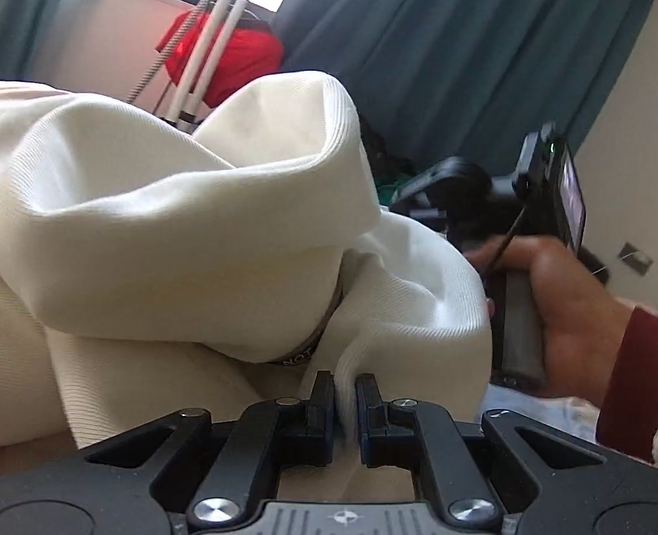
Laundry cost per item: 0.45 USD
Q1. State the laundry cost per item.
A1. 0.45 USD

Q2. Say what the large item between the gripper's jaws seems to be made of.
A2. It seems to be made of soft, finely ribbed knit fabric.

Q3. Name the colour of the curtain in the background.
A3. The curtain is a dark blue-teal.

Q4. Which is the closer of the two, pixel (42, 523) or pixel (545, 31)?
A4. pixel (42, 523)

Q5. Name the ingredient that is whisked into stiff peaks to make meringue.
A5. Egg whites

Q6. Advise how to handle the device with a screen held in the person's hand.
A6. Grip it firmly and avoid dropping it.

Q7. Is pixel (501, 70) nearer than 10 feet to the camera or not? Answer yes or no.
A7. yes

Q8. What's the range from the camera to the spot located at (237, 58) in feet?
A8. 3.8 feet

